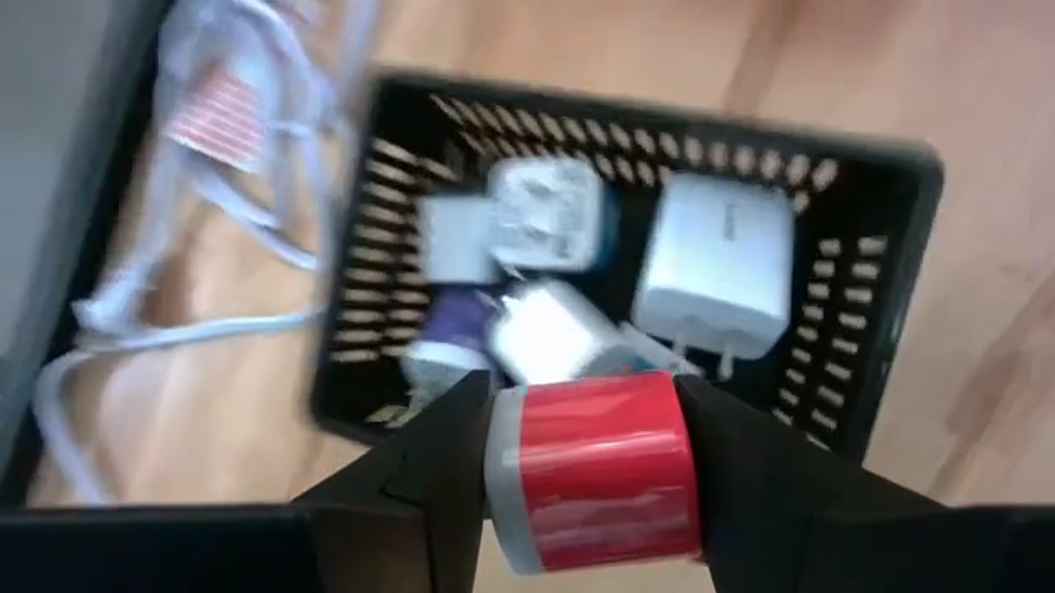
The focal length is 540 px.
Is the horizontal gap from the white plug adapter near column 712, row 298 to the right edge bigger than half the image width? no
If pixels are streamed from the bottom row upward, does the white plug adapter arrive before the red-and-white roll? no
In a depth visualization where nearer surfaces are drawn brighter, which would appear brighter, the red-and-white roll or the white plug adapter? the red-and-white roll
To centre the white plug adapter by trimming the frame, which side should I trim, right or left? left
